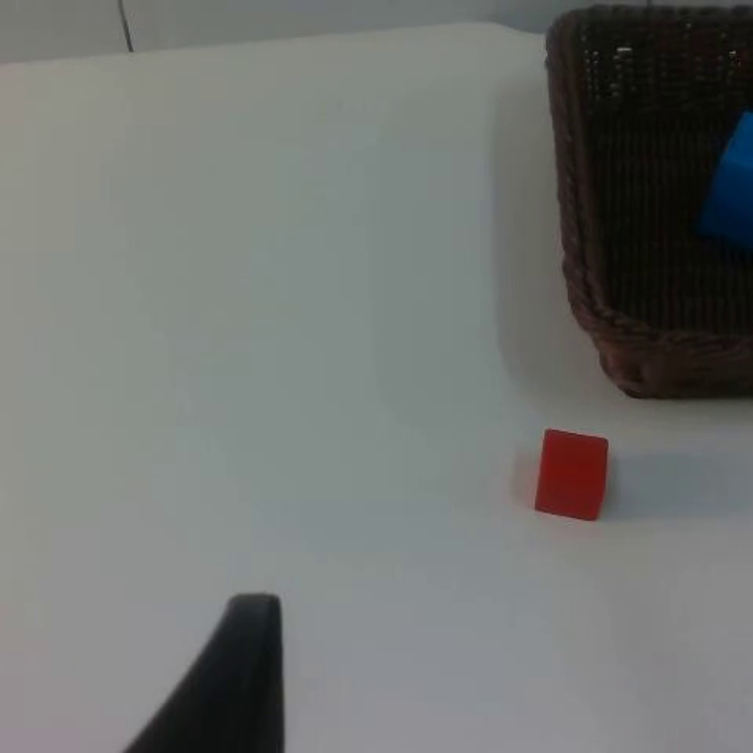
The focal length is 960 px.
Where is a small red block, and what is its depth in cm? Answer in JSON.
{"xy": [574, 458], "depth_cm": 44.3}
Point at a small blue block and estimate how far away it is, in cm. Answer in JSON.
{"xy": [752, 210], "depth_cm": 51.9}
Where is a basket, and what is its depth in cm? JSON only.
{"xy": [689, 317], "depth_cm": 51.9}
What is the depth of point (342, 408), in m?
0.505
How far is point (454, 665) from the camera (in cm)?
41.3
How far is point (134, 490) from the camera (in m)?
0.480
